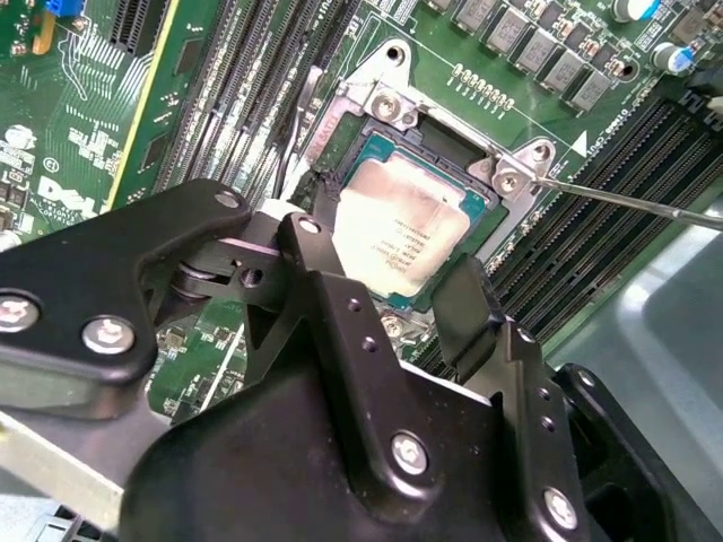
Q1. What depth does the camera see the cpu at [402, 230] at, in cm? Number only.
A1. 15.3

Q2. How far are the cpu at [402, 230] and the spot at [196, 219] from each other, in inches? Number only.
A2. 3.0

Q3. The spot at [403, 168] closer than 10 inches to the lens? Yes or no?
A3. yes

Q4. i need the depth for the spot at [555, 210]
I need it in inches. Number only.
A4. 6.0

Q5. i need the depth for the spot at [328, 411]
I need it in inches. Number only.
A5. 2.8

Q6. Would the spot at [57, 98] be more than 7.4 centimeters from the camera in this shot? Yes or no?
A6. yes

